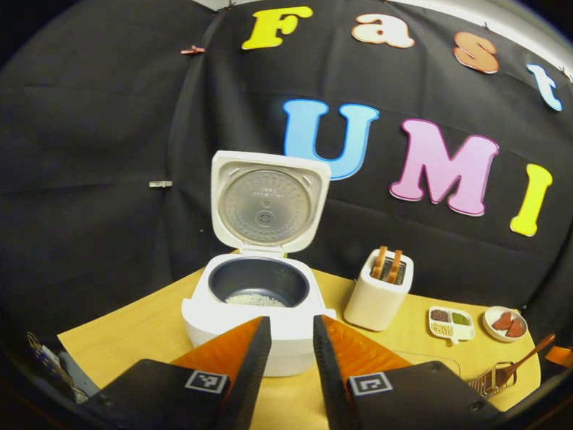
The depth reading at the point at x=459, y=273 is six hundred twenty-three millimetres.
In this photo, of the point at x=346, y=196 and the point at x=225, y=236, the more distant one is the point at x=346, y=196.
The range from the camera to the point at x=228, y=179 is four hundred fifty-seven millimetres.
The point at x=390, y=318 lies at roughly four hundred fifty-four millimetres from the camera.
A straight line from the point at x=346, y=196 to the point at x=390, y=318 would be four hundred fifty-four millimetres long.
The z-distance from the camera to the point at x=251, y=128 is eight hundred six millimetres.
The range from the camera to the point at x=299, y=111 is seven hundred twenty-seven millimetres.
